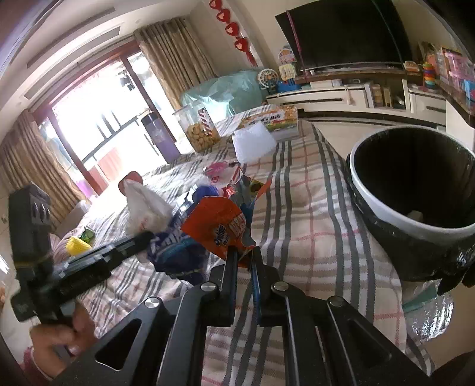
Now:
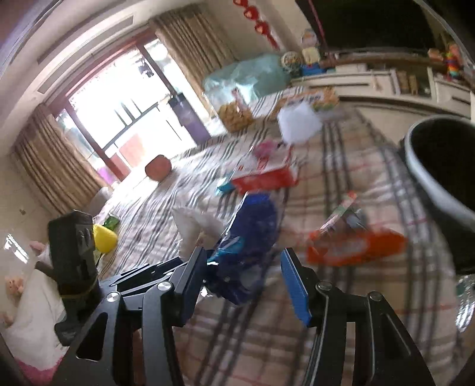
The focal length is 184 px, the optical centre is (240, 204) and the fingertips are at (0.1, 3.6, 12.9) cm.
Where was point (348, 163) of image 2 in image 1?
[292, 179]
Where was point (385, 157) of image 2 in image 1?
[326, 172]
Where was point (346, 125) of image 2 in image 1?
[298, 143]
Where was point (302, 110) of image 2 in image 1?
[255, 130]
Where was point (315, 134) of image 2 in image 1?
[268, 153]
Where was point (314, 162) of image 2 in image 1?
[262, 180]
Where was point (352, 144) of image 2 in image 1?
[299, 161]
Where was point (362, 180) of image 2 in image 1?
[301, 195]
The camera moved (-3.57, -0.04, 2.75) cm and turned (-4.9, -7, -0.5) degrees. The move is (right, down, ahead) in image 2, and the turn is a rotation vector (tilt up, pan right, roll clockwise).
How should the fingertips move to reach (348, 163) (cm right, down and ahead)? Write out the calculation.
In image 1: (292, 179)
Lens distortion: too large to triangulate
Depth by eye ≈ 18.5 cm
Right of the camera ≈ 12.7 cm
Down from the camera ≈ -4.8 cm
From the fingertips = (right, down, depth) - fingertips = (12.7, -4.8, 18.5) - (0.1, 3.6, 12.9) = (12.6, -8.4, 5.6) cm
Between the fingers? no
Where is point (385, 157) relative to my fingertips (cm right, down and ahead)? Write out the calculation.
In image 1: (326, 172)
Lens distortion: too large to triangulate
Depth by eye ≈ 15.2 cm
Right of the camera ≈ 16.1 cm
Down from the camera ≈ -5.2 cm
From the fingertips = (right, down, depth) - fingertips = (16.1, -5.2, 15.2) - (0.1, 3.6, 12.9) = (16.0, -8.8, 2.3) cm
Between the fingers? no
